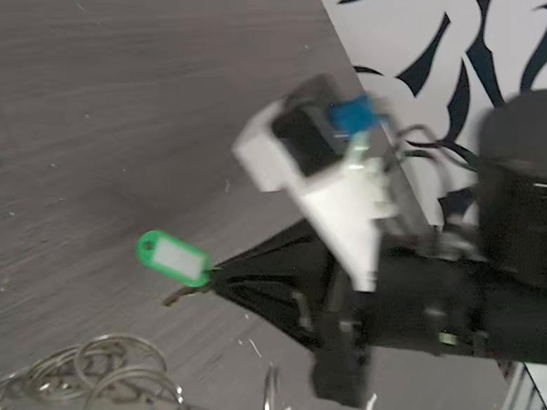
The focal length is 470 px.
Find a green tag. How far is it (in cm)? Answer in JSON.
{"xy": [170, 255], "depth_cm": 29.0}
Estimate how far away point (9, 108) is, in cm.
32.7
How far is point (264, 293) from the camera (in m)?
0.288
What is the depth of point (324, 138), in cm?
20.2
